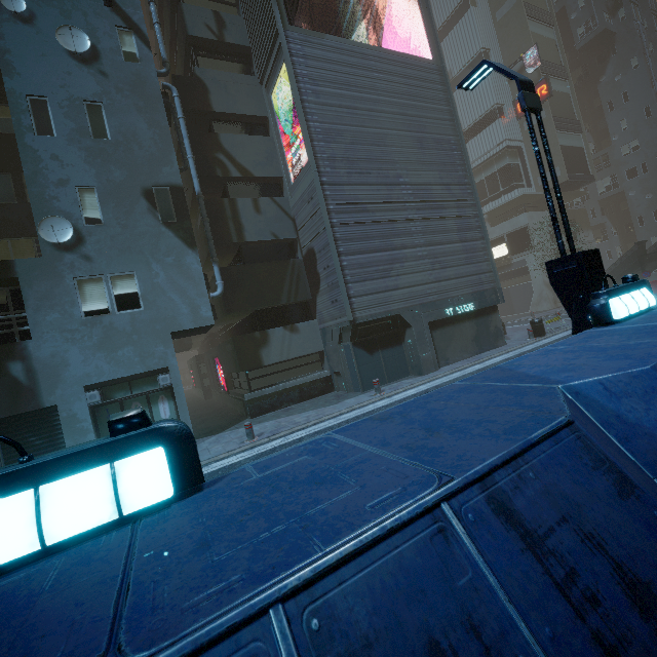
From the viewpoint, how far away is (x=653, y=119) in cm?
3838

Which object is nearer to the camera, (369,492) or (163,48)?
(369,492)

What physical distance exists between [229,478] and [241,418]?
1316 cm

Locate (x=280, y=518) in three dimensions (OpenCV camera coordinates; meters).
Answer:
(-0.19, 0.76, 1.32)

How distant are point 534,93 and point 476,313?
471 inches

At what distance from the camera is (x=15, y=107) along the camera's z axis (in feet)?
33.6

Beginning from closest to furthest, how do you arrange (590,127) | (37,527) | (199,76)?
(37,527) → (199,76) → (590,127)

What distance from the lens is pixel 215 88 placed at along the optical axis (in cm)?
1477

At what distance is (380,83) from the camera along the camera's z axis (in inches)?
597

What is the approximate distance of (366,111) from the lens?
47.9ft

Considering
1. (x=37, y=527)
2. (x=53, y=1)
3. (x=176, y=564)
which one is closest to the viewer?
(x=176, y=564)

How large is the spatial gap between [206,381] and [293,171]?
22937mm

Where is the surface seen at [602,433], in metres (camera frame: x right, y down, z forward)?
(1.55, 0.59, 1.86)

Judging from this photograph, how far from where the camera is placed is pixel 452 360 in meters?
15.3

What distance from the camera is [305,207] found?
14367 millimetres

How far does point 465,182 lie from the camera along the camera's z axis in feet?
55.6

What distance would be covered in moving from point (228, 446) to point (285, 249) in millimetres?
9396

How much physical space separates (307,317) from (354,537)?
14.9 m

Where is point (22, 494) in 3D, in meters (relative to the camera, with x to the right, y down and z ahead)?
(-1.37, 0.74, 1.47)

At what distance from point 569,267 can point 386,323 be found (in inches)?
351

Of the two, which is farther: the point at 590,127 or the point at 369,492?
the point at 590,127

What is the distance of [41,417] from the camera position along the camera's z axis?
968cm

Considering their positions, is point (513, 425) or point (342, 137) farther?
point (342, 137)
